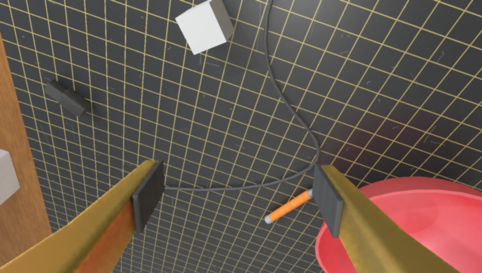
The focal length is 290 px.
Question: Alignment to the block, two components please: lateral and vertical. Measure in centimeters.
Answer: 2.3 centimeters to the left and 7.5 centimeters up

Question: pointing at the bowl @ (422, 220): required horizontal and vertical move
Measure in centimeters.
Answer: 18.4 centimeters to the right and 10.6 centimeters down

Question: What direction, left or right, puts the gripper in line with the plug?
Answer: left

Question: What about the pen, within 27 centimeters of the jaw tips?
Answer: yes

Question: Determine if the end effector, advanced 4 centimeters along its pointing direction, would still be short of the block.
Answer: yes

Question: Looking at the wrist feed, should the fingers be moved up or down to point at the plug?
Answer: up

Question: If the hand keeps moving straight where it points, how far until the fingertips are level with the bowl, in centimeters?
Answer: 12.3 centimeters

